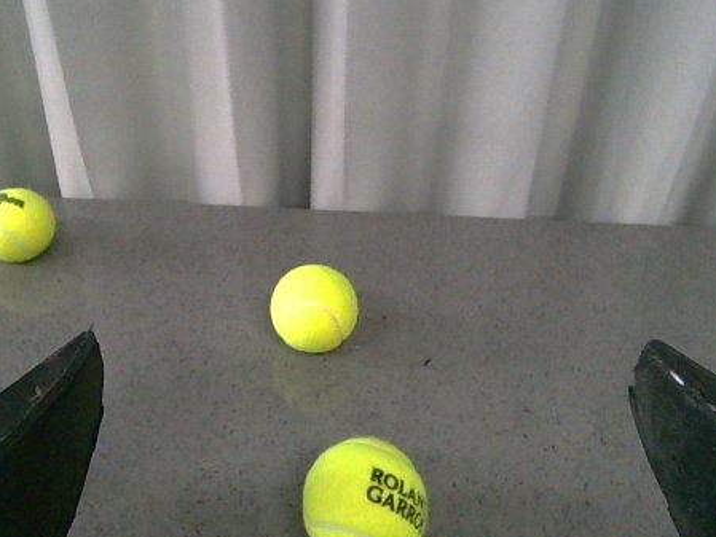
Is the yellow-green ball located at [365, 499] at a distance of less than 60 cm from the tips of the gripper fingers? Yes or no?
Yes
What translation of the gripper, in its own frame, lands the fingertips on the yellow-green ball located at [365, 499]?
Right: 2.2 cm, then down: 21.8 cm, then forward: 13.0 cm
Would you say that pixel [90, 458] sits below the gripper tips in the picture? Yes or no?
Yes
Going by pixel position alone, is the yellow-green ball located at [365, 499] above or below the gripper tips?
Below
